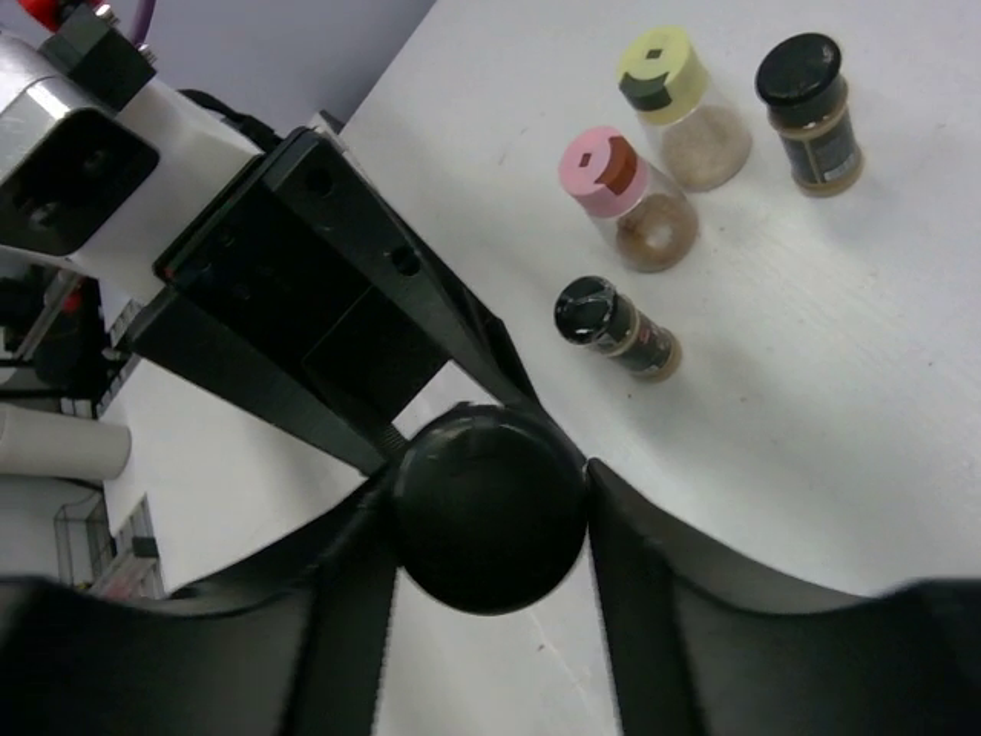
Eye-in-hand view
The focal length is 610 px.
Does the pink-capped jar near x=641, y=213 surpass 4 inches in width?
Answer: No
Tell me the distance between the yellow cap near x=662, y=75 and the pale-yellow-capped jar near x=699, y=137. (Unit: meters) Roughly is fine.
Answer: 0.05 meters
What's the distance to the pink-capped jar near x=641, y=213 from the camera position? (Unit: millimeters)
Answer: 379 millimeters
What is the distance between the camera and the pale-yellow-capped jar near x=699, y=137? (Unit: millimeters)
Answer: 383 millimeters
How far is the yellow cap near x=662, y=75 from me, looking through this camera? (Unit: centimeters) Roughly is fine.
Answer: 34 centimeters
